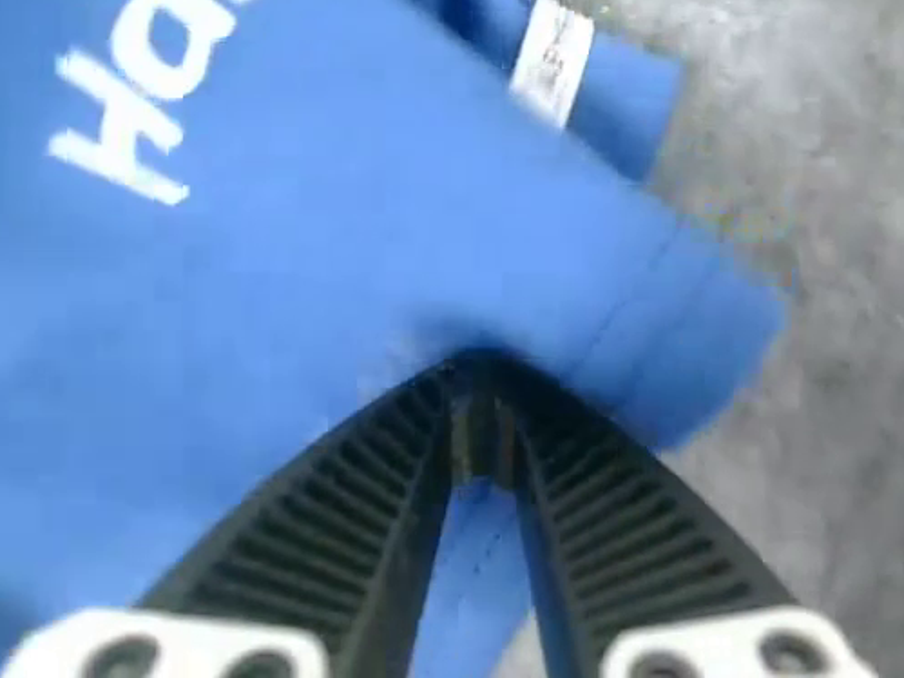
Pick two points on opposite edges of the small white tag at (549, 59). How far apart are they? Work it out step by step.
Real size ≈ 1.0 cm
Endpoints: (521, 51), (582, 70)
Apparent size = √((582 - 521)² + (70 - 51)²) = 64 px
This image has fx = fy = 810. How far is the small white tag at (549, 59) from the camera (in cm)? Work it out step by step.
Depth = focal length × real size / apparent size = 810 × 1.0 / 64 = 12.7 cm
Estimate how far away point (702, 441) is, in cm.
16.3
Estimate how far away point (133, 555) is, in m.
0.131
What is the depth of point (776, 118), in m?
0.162
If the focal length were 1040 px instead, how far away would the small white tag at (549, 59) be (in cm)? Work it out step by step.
Depth = focal length × real size / apparent size = 1040 × 1.0 / 64 = 16.2 cm
